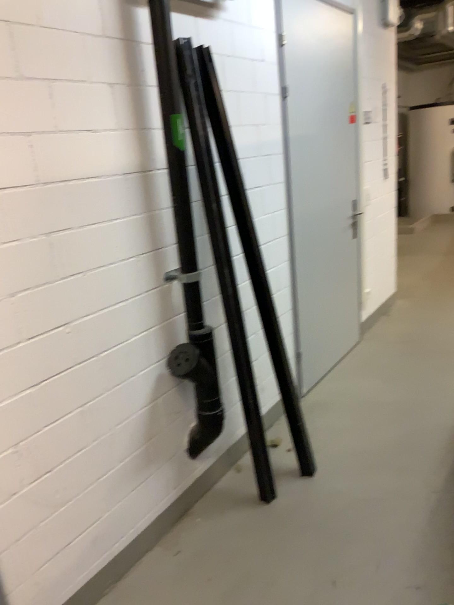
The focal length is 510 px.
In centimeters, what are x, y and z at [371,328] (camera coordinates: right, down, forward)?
(120, 27, 417)

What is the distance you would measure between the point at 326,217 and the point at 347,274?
566mm

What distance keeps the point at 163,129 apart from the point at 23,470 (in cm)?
128

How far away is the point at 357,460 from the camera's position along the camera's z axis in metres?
2.49

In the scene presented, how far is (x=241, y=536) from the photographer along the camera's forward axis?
82.4 inches

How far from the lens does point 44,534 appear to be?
1.63 metres

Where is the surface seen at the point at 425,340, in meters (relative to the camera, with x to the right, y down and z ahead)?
(1.52, 0.34, 3.85)

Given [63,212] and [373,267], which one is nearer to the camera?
[63,212]

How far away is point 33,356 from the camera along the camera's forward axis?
1.54m

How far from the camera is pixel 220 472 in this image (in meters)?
2.47

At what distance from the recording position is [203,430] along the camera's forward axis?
225cm

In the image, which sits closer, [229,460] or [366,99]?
[229,460]

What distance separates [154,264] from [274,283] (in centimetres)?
99

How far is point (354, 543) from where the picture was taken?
199cm

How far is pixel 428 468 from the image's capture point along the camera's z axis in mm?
2373

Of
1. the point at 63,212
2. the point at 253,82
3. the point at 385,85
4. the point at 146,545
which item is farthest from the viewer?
the point at 385,85

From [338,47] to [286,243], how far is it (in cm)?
139

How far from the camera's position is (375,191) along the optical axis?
157 inches

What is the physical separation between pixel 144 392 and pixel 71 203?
2.57 feet

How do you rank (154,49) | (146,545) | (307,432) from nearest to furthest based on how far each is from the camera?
(154,49), (146,545), (307,432)

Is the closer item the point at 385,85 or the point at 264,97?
the point at 264,97

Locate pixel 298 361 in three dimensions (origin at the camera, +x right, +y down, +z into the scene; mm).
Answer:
(436, 398, 3059)

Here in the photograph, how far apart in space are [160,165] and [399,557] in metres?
1.74
